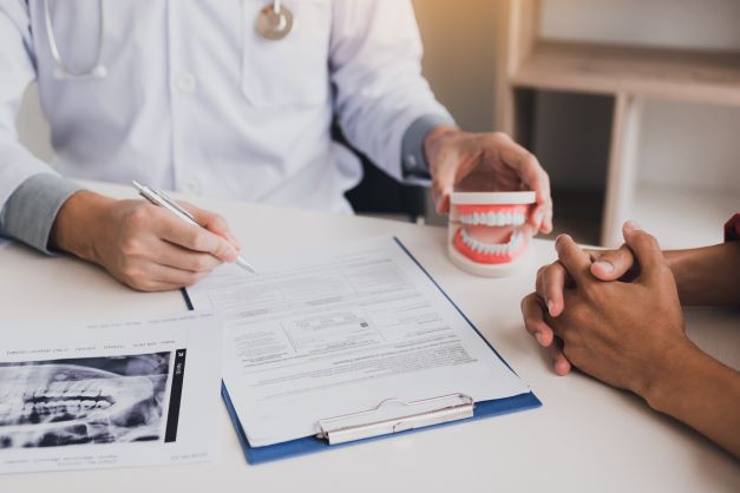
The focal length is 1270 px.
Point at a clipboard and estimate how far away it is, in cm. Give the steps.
Position in the image: (380, 414)
Opposite edges: (238, 439), (532, 393)
Size in pixels = sqrt((532 - 238)^2 + (439 - 393)^2) = 298 px
Real size: about 22.2 cm
Distance from the camera = focal length * real size / size in pixels = 1270 * 22.2 / 298 = 94.6 cm
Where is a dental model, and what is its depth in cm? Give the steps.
Position in the image: (489, 231)
Opposite edges: (465, 270), (512, 192)
Size in pixels = sqrt((512 - 465)^2 + (270 - 192)^2) = 91 px
Real size: about 8.4 cm
Distance from the camera = focal length * real size / size in pixels = 1270 * 8.4 / 91 = 117.2 cm
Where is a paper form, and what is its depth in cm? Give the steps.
Position in the image: (341, 339)
Opposite edges: (192, 303), (528, 388)
Size in pixels = sqrt((528 - 192)^2 + (388 - 303)^2) = 347 px
Real size: about 28.5 cm
Distance from the camera = focal length * real size / size in pixels = 1270 * 28.5 / 347 = 104.3 cm
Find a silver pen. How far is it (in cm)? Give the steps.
Position in the image: (179, 214)
Opposite edges: (133, 181), (256, 271)
Size in pixels = sqrt((256 - 133)^2 + (271 - 181)^2) = 152 px
Real size: about 13.7 cm
Distance from the camera = focal length * real size / size in pixels = 1270 * 13.7 / 152 = 114.5 cm
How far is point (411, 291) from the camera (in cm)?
113.2
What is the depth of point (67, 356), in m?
1.027
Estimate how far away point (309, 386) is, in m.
0.990
